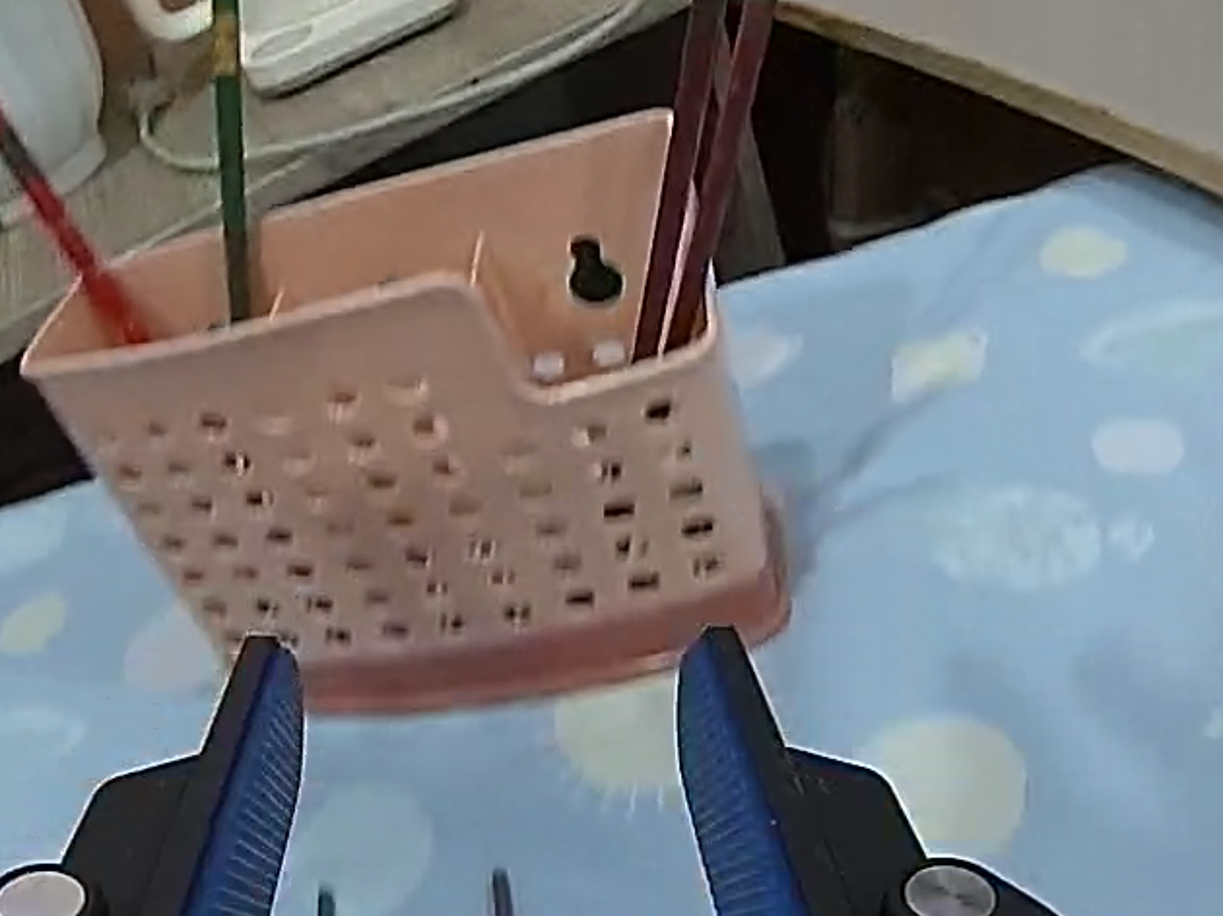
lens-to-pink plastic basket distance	12.4 inches.
